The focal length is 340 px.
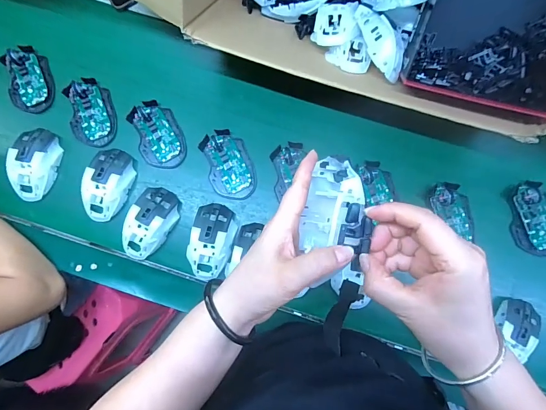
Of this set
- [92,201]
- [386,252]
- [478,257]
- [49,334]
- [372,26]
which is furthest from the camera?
[49,334]

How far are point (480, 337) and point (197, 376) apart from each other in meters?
0.21

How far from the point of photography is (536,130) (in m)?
0.44

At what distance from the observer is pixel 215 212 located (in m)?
0.53

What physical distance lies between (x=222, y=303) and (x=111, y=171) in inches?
14.12

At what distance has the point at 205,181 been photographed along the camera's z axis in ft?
1.80

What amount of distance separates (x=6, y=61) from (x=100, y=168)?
258mm

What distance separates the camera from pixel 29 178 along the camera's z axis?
0.53 m

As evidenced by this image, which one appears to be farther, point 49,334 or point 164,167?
point 49,334

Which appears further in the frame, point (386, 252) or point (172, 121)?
point (172, 121)

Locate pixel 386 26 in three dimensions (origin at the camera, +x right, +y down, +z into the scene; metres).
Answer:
(0.148, -0.232, 0.438)

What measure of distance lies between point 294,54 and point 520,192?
420 millimetres

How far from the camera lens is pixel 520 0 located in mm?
445

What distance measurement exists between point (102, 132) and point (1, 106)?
7.33 inches

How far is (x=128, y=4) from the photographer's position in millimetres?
588

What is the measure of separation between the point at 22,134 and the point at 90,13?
0.795ft

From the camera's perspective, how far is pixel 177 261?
0.54m

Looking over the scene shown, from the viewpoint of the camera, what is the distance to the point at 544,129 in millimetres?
428

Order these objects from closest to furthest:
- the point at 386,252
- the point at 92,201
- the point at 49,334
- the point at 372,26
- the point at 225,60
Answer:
the point at 386,252 → the point at 372,26 → the point at 92,201 → the point at 225,60 → the point at 49,334

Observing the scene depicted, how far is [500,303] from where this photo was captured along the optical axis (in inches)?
20.26

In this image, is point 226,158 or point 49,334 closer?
point 226,158

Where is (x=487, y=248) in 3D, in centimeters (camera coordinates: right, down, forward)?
(33.8, 6.9, 52.9)

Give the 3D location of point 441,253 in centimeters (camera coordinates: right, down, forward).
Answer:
(11.1, 3.2, 22.1)
